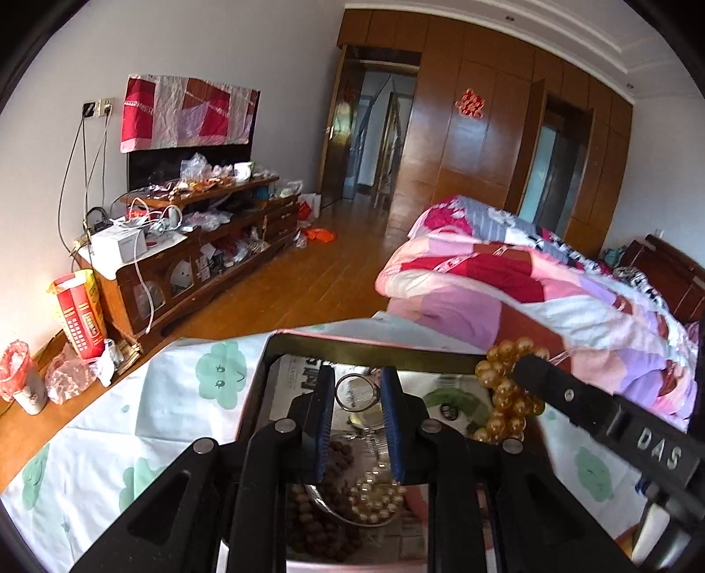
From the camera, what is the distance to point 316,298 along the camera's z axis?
57.55 inches

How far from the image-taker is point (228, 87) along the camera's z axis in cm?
101.2

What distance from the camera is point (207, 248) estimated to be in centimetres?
117.1

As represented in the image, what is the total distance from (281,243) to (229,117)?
0.951 meters

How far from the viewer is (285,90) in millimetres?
1666

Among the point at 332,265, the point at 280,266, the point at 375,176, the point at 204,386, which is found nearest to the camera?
the point at 204,386

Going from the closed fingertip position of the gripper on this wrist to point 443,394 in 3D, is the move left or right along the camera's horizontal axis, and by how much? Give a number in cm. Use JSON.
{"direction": "right", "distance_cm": 7.3}

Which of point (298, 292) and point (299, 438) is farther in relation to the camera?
point (298, 292)

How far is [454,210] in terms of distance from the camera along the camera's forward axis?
1151 millimetres

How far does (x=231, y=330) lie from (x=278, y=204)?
891mm

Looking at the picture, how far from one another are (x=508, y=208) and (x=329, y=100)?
7.461ft

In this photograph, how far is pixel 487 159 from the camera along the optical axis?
7.459 ft

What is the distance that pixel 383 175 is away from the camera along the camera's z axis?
3.574 metres

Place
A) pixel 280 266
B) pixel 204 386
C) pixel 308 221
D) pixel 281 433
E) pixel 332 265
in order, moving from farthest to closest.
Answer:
pixel 308 221 → pixel 332 265 → pixel 280 266 → pixel 204 386 → pixel 281 433

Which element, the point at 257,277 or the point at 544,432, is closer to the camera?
the point at 544,432

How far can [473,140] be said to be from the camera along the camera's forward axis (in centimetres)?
222.5

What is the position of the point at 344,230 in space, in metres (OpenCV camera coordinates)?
(-0.097, -0.718, 2.548)

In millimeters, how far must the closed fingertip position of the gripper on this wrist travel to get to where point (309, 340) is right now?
74

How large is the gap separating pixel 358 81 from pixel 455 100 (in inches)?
55.03

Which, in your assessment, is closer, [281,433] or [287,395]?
[281,433]

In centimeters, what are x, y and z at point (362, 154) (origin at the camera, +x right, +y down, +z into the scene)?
(11.7, -220.4, 355.6)

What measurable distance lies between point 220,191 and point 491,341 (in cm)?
117.0

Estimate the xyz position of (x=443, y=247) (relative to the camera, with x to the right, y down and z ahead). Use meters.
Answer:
(0.279, -0.182, 0.809)

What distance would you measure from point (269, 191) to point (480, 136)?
2204 mm

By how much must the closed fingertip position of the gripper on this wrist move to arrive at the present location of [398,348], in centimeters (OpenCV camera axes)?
(3.3, -0.1, 7.4)

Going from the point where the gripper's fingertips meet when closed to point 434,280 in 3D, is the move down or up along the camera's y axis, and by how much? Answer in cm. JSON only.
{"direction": "up", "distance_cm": 8.4}

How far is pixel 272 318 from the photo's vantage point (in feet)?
4.087
